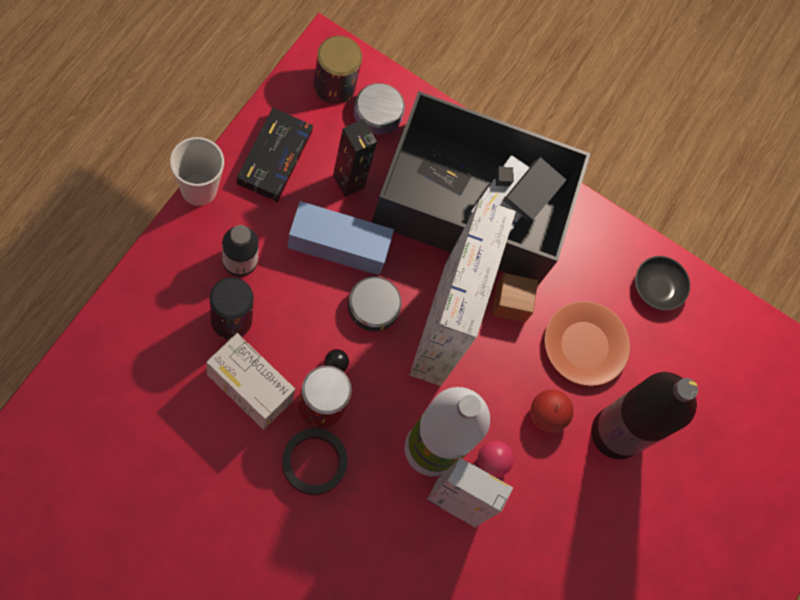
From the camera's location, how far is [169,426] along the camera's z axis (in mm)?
1815

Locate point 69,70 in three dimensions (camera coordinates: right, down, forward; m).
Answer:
(-0.782, -0.543, 2.779)

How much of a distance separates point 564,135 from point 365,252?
3.858 ft

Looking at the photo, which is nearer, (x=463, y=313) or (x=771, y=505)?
(x=463, y=313)

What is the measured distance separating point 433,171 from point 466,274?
0.402m

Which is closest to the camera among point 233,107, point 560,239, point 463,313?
point 463,313

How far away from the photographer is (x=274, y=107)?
6.573ft

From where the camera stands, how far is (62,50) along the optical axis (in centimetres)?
279.2

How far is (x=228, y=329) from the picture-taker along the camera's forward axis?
1.812 meters

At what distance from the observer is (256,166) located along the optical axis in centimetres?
193.5

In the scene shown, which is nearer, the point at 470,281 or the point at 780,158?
the point at 470,281

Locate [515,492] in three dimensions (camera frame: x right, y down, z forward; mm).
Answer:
(183, 304, 1858)

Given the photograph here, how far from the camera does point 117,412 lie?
1.810 meters

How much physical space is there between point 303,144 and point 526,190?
38.0 centimetres

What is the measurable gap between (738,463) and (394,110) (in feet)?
2.685

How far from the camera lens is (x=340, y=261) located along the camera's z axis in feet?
6.312

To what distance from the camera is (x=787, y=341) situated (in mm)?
2003

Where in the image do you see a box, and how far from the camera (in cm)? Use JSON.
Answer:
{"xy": [250, 381], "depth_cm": 177.2}
